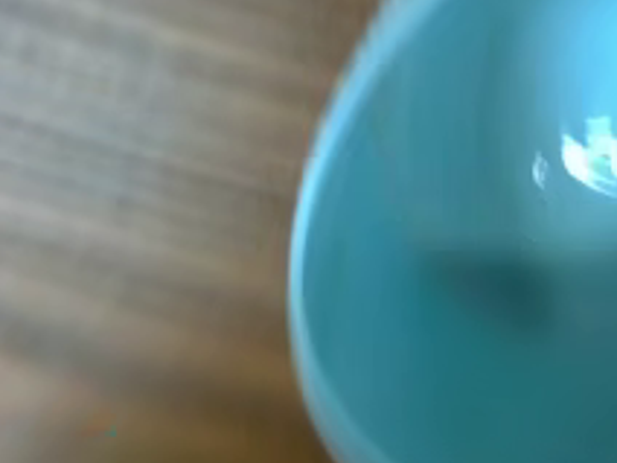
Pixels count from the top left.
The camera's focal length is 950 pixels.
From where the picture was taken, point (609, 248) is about 160 mm away.
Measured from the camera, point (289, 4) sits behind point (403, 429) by 25 mm.
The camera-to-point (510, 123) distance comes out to 150 mm.
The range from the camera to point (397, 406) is 141 mm.
